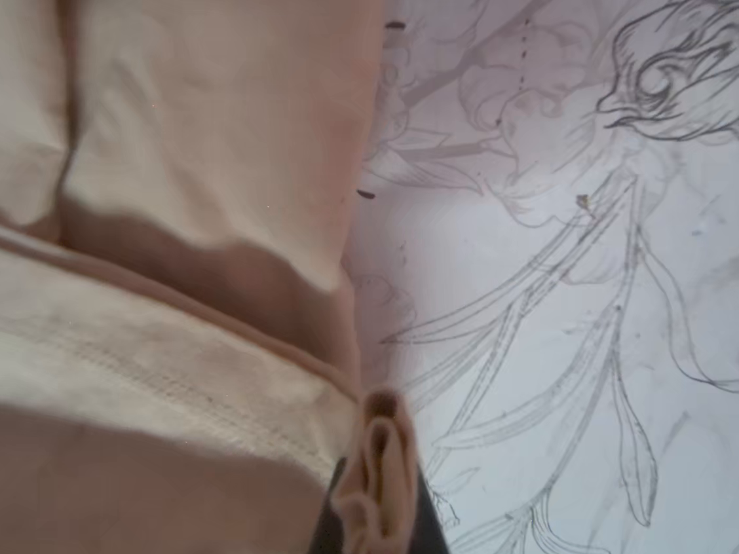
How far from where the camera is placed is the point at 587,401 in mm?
161

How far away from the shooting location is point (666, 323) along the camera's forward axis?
5.87 inches

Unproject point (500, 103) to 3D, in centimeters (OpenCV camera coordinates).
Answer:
(3.8, -4.7, 12.2)

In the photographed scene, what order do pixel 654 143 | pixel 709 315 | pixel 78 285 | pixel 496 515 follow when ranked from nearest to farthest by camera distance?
pixel 78 285 < pixel 654 143 < pixel 709 315 < pixel 496 515

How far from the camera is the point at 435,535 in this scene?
7.6 cm

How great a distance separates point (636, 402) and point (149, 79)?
18.1 cm

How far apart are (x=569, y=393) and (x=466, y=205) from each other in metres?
0.077

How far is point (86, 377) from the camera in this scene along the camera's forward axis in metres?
0.111

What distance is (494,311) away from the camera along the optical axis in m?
0.147

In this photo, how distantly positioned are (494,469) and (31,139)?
17.3 centimetres

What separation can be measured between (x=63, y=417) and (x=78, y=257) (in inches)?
1.52

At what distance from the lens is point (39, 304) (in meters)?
0.107

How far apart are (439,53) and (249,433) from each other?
10.7 centimetres

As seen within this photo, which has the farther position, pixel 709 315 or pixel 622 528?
pixel 622 528

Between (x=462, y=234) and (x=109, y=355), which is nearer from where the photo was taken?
(x=109, y=355)

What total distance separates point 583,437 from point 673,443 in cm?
3.5

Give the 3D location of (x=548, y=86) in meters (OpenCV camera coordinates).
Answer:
(0.051, -0.051, 0.120)

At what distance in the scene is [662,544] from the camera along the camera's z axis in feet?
0.614

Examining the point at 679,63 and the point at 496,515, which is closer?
the point at 679,63

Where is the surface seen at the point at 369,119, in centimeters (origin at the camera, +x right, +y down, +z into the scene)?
(0.0, -3.9, 11.2)

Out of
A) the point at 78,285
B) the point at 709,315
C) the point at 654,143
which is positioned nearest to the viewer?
the point at 78,285

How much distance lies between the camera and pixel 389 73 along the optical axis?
0.391 feet

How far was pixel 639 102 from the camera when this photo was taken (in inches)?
4.80
